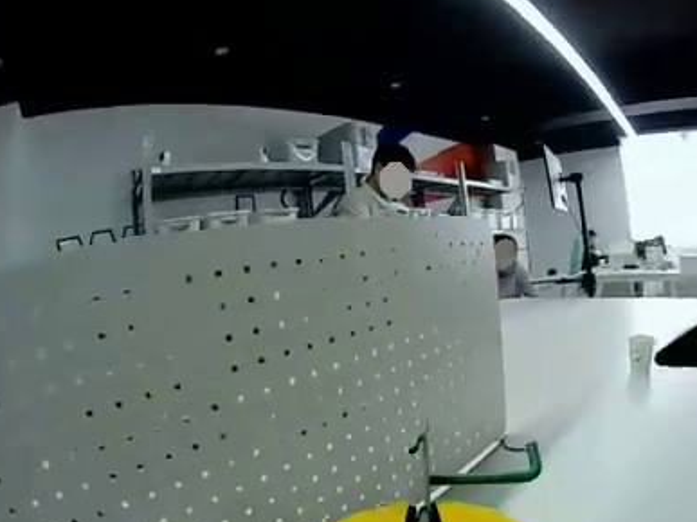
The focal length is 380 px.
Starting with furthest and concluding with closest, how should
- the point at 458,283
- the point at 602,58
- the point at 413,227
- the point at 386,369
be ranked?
1. the point at 602,58
2. the point at 458,283
3. the point at 413,227
4. the point at 386,369

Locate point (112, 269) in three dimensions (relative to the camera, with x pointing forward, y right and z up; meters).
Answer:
(0.243, -0.175, 0.002)

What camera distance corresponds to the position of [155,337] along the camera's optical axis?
0.259 metres

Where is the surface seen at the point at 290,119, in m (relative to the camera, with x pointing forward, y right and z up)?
(3.357, -0.564, 1.314)

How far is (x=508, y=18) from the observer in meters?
2.493

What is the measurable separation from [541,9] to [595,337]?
2179mm

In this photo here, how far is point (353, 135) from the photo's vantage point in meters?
3.063

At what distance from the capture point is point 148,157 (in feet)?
6.900

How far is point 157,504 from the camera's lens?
232 millimetres

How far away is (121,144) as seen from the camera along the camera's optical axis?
7.781 ft

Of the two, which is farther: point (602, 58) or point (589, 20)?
point (602, 58)

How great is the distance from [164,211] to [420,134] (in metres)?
3.191

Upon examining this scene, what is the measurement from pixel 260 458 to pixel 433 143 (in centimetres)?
485.1

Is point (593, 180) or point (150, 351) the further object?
point (593, 180)

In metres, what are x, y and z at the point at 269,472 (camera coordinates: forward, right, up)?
(0.299, -0.078, -0.183)

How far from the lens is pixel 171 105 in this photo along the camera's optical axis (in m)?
2.642

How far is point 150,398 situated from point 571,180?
2.347 m

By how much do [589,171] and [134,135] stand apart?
588.2 cm

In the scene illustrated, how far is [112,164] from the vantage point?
7.618 feet

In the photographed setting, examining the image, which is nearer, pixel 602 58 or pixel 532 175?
pixel 602 58

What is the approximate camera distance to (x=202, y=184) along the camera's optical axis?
8.421ft

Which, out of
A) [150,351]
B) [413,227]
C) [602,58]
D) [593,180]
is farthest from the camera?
[593,180]

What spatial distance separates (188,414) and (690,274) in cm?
363.0
